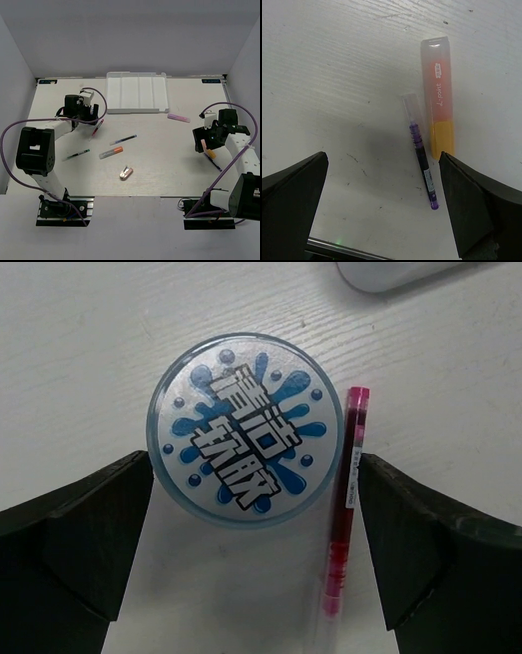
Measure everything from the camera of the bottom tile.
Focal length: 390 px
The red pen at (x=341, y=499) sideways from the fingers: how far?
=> Probably 4.2 centimetres right.
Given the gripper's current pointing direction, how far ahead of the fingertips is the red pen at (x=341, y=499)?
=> About 0.9 centimetres, forward only.
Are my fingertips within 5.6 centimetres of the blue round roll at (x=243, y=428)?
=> yes
